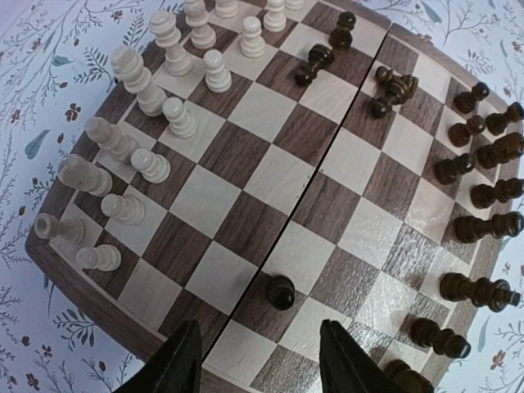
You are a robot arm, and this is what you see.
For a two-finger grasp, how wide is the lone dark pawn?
0.6 in
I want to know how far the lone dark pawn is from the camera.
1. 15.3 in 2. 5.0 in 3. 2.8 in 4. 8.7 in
2
